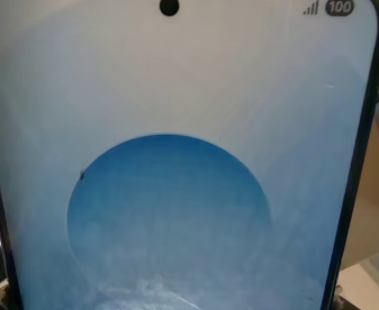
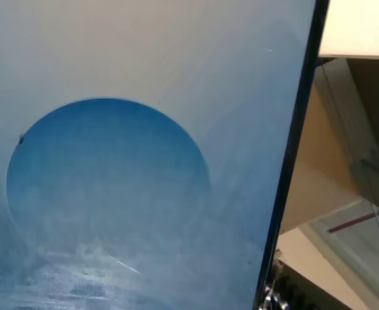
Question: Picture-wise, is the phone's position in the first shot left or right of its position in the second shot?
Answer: right

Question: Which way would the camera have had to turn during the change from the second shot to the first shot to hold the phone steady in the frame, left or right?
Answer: right

